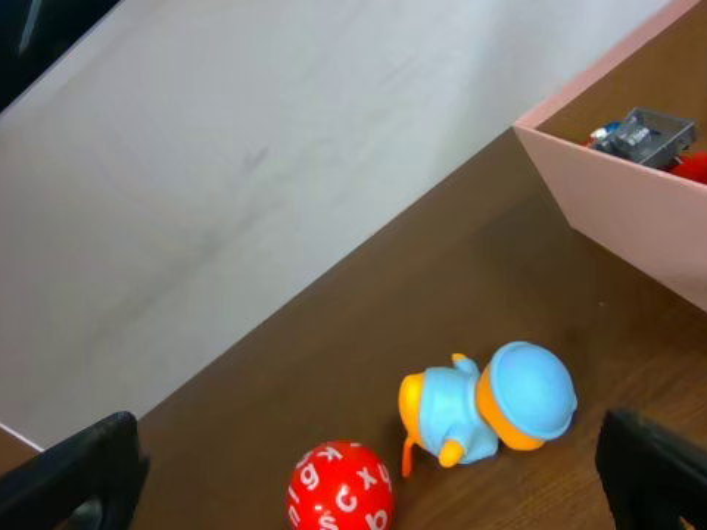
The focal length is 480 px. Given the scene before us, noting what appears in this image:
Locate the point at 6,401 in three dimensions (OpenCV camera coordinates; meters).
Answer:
(-0.476, 0.187, 0.673)

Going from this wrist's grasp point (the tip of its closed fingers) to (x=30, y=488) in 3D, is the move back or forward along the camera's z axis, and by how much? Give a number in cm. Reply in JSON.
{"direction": "back", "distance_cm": 2.8}

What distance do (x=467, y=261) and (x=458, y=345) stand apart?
10.4 centimetres

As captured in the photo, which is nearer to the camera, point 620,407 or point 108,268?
point 620,407

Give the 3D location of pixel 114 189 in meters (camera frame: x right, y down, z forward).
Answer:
(-0.284, -0.090, 0.579)

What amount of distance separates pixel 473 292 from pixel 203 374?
42.8 cm

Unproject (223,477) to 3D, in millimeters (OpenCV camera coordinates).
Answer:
(-123, 201, 455)

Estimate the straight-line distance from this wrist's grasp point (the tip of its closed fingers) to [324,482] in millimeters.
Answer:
193

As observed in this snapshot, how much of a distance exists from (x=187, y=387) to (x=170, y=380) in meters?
0.033

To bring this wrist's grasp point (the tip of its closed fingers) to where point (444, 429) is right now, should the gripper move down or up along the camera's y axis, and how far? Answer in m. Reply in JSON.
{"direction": "down", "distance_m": 0.061}

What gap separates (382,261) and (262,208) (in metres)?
0.168

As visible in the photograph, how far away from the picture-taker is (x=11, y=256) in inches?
23.49

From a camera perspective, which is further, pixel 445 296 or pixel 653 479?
pixel 445 296

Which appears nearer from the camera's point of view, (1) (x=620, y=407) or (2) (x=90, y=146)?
(1) (x=620, y=407)

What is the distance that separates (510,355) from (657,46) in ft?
0.821

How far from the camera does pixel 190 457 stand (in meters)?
0.525

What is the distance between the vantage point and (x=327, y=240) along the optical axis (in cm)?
63.6

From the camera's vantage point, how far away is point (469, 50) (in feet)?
1.844

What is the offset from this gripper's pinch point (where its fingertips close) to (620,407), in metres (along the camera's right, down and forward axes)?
(0.140, 0.043, 0.154)

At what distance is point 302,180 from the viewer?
1.968 ft

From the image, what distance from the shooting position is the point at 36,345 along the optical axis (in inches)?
25.39

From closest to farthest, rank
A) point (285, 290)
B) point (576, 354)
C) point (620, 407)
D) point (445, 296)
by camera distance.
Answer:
point (620, 407) < point (576, 354) < point (445, 296) < point (285, 290)

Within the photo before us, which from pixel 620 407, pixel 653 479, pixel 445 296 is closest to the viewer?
pixel 653 479

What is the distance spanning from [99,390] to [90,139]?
0.350 m

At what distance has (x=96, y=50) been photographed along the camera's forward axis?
52.2 cm

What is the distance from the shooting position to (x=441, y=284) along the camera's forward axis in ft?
1.476

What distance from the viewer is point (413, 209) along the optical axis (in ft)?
2.018
